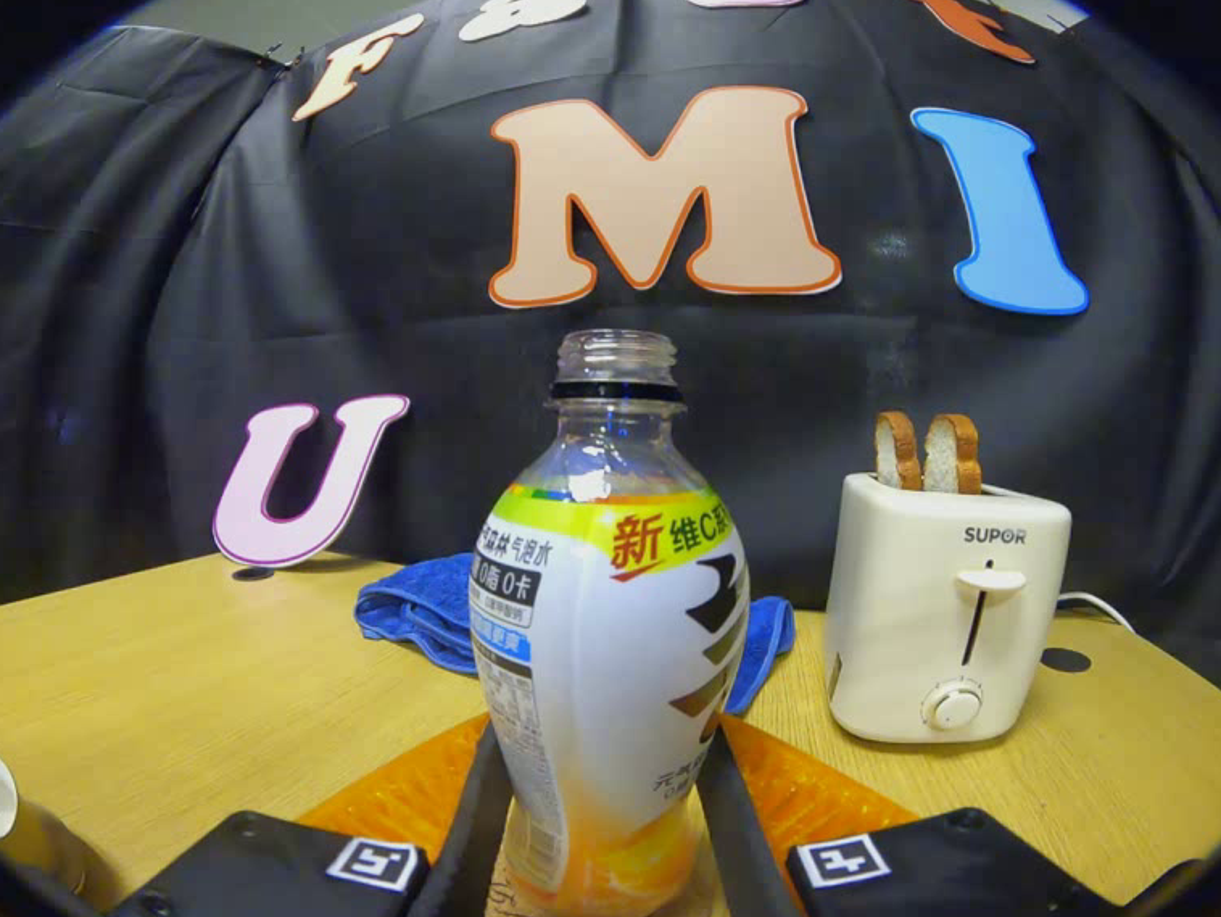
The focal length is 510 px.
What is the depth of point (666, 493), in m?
0.111
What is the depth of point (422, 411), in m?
0.700
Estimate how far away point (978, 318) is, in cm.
44.3
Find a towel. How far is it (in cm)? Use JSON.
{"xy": [411, 606], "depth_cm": 44.3}
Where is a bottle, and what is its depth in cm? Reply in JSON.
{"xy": [612, 582], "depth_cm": 10.0}
